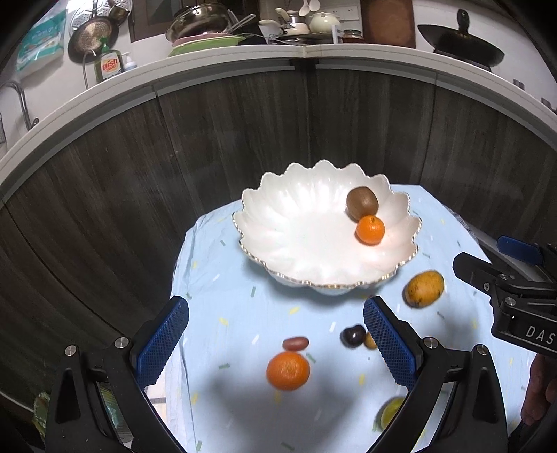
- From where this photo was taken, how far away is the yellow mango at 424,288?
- It's roughly 22.5 centimeters from the lens.
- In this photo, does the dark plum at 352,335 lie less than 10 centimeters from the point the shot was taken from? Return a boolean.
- false
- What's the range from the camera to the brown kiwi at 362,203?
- Close to 33.3 centimeters.
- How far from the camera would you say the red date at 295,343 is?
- It's 22.3 centimeters away.
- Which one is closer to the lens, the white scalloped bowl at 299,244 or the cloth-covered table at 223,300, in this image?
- Going with the cloth-covered table.
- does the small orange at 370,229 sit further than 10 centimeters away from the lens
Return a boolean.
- true
